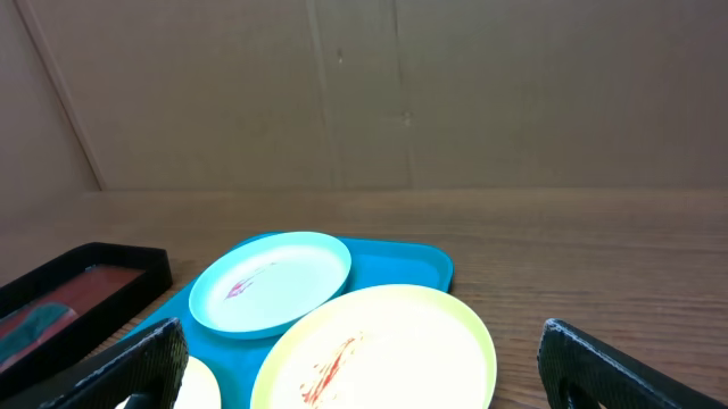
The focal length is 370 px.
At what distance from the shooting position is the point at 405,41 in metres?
0.57

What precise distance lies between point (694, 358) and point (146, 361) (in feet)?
1.24

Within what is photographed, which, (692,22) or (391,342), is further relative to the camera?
(692,22)

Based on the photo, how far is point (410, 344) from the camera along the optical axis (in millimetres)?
322

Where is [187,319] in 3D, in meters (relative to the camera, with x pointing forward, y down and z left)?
(0.413, 0.132, 0.195)

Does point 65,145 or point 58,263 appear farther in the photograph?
point 65,145

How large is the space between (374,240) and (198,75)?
50.9 centimetres

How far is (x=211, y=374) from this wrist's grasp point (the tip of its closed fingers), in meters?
0.26

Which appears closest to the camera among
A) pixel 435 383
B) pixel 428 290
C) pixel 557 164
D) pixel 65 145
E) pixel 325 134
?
pixel 435 383

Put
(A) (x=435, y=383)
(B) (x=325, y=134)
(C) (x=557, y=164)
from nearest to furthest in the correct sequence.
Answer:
1. (A) (x=435, y=383)
2. (C) (x=557, y=164)
3. (B) (x=325, y=134)

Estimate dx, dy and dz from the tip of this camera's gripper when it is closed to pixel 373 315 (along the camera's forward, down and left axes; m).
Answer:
(0.261, 0.074, -0.013)

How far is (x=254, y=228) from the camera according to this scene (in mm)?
612

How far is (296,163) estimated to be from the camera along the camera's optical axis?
729mm

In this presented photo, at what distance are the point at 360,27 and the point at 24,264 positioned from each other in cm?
68.8

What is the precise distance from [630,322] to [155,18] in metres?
0.87

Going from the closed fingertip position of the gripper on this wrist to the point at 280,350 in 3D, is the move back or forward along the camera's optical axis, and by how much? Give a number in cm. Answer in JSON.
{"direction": "forward", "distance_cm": 22.5}

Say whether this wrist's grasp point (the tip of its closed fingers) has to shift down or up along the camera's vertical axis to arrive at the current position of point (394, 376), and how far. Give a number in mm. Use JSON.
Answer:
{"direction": "down", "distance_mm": 105}

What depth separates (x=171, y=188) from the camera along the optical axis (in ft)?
2.87

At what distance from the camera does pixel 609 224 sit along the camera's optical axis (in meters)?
0.47

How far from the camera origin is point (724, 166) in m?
0.51

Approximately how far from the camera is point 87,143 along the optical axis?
2.977 ft

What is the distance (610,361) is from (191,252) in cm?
58.9

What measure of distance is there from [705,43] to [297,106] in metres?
0.59

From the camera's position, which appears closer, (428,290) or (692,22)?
(428,290)

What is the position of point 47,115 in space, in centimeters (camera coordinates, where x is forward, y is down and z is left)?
(86.3, -20.8, 74.1)

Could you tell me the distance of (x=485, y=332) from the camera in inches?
11.21

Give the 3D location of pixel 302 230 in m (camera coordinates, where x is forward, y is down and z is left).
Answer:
(0.582, 0.043, 0.092)
